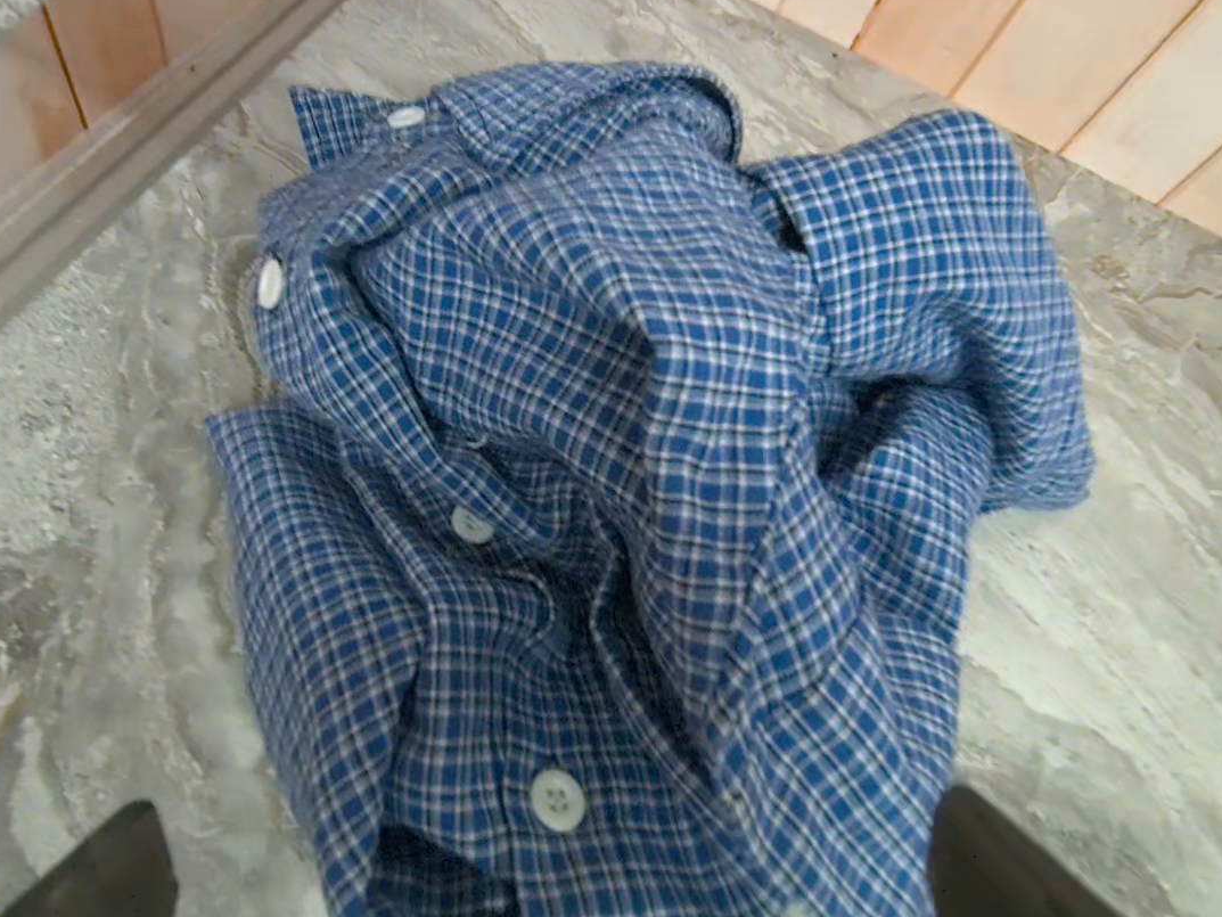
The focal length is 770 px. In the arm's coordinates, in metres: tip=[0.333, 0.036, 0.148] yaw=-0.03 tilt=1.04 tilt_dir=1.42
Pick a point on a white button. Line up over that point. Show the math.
White button: pixel (558, 799)
Going straight down, the gripper lands at: (461, 877)
Gap right in the picture ≈ 0.021 m
Gap up in the picture ≈ 0.014 m
Picture right, in the arm's axes = (cos(yaw), sin(yaw)) = (cos(-0.03), sin(-0.03)) = (1.000, -0.030)
Picture up, in the arm's axes = (-sin(yaw), cos(yaw)) = (0.030, 1.000)
Move = gap right × picture right + gap up × picture up = 0.021 × (1.000, -0.030) + 0.014 × (0.030, 1.000) = (0.021, 0.013) m
New position = tip + move = (0.333, 0.036) + (0.021, 0.013) = (0.354, 0.049) m
Length of the move = √(0.021² + 0.013²) = 0.025 m
Already lined up (within 0.02 m)? 0.025 ≥ 0.02, so no
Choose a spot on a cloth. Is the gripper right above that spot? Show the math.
Cloth: pixel (656, 419)
Going straight down, the gripper lands at: (461, 877)
Gap right in the picture ≈ 0.025 m
Gap up in the picture ≈ 0.066 m
Picture right, in the arm's axes = (cos(yaw), sin(yaw)) = (cos(-0.03), sin(-0.03)) = (1.000, -0.030)
Picture up, in the arm's axes = (-sin(yaw), cos(yaw)) = (0.030, 1.000)
Move = gap right × picture right + gap up × picture up = 0.025 × (1.000, -0.030) + 0.066 × (0.030, 1.000) = (0.027, 0.065) m
New position = tip + move = (0.333, 0.036) + (0.027, 0.065) = (0.360, 0.101) m
Length of the move = √(0.027² + 0.065²) = 0.070 m
Lined up (within 0.02 m)? 0.070 ≥ 0.02, so no
